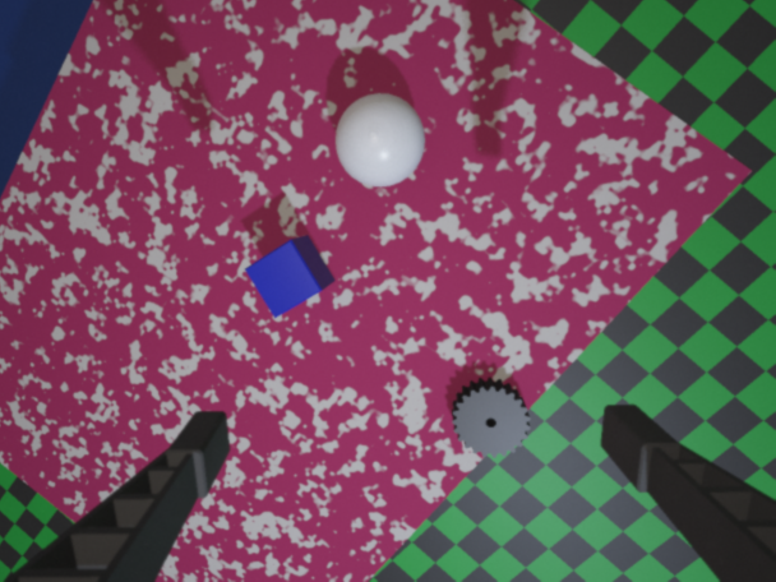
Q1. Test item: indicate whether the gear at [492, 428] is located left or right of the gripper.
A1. right

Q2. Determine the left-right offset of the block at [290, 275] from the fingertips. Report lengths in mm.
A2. left by 54mm

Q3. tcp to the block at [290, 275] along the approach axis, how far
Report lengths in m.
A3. 0.100m

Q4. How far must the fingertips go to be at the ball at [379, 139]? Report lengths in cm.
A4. 12.2cm

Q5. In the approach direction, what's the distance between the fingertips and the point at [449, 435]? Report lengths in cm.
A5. 11.1cm

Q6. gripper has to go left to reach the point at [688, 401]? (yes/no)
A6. no

